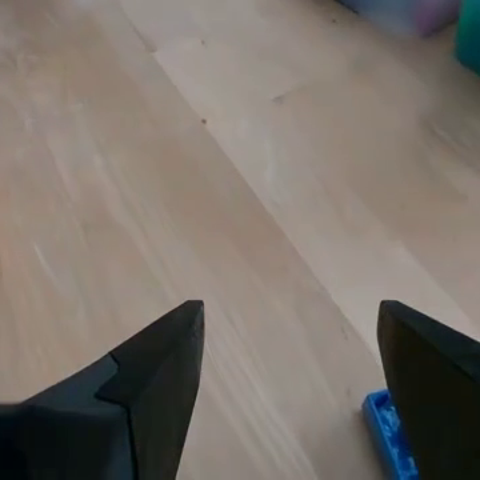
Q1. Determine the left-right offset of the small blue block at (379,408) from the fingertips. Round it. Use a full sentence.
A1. The TCP must translate sideways to align with the small blue block at (379,408), by 4cm to the right.

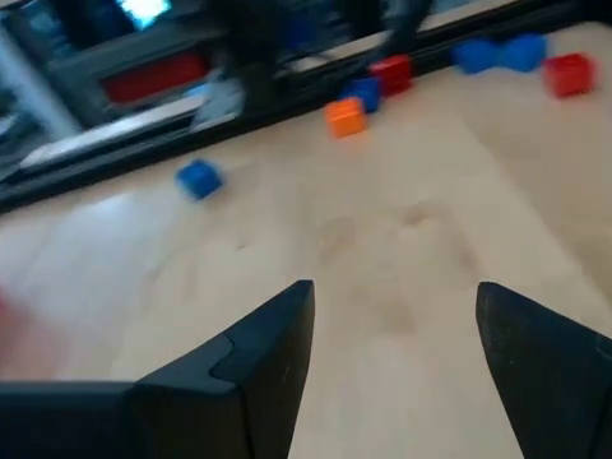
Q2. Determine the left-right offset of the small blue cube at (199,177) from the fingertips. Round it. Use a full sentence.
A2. The TCP must translate sideways to align with the small blue cube at (199,177), by 16cm to the left.

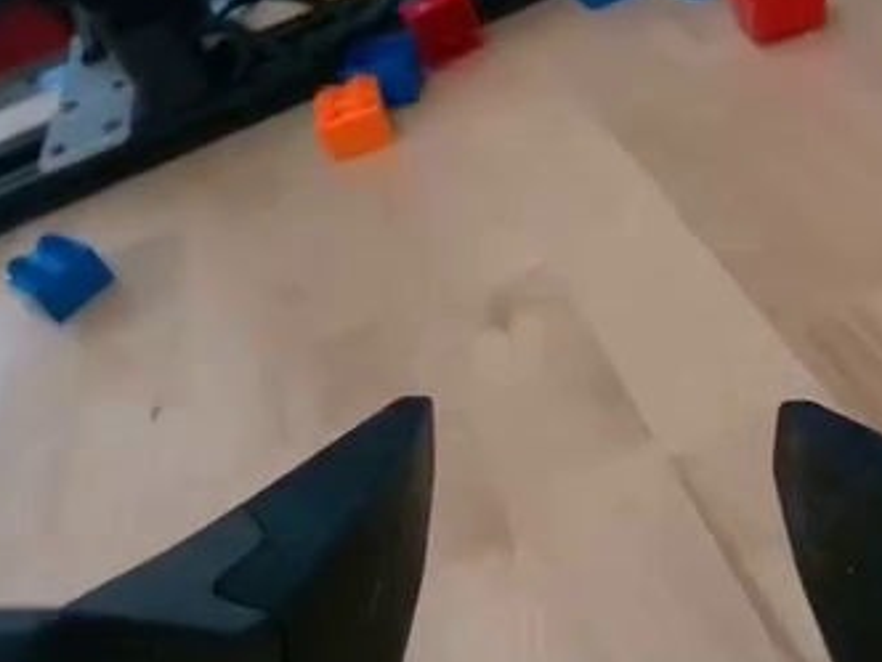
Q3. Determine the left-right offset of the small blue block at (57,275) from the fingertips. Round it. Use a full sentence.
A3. The TCP must translate sideways to align with the small blue block at (57,275), by 21cm to the left.

